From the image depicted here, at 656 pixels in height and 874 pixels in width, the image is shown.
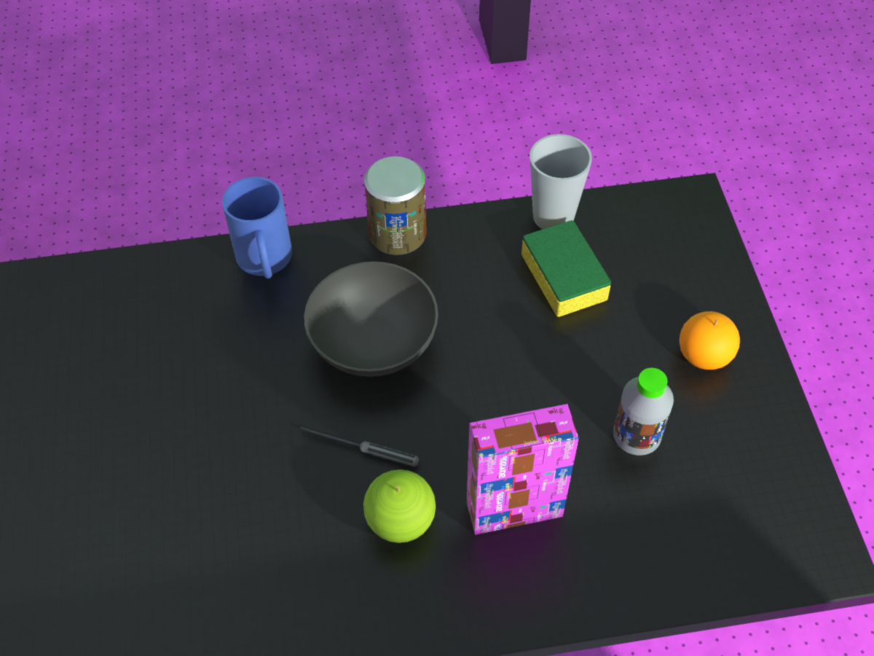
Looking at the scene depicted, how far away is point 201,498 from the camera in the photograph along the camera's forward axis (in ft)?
4.007

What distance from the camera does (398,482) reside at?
1.154 meters

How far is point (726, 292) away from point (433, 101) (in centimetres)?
128.3

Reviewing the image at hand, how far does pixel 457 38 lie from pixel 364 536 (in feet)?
5.600

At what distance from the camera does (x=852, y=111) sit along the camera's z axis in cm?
248.7

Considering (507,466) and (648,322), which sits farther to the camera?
(648,322)

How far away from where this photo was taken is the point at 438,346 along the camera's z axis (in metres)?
1.333

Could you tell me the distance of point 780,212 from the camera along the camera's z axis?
2.320 meters

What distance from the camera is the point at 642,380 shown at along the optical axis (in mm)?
1168

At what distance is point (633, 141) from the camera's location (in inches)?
95.99

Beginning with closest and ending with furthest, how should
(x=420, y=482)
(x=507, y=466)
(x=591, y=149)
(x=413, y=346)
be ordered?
(x=507, y=466)
(x=420, y=482)
(x=413, y=346)
(x=591, y=149)

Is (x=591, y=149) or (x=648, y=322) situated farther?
(x=591, y=149)

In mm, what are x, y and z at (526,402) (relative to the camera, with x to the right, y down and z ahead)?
(104, 87, 1288)

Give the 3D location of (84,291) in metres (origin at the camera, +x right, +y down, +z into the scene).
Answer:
(-0.441, -0.046, 1.384)

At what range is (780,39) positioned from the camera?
8.603ft

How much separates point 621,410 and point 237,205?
53.5 centimetres

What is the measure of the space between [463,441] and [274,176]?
1.275 meters
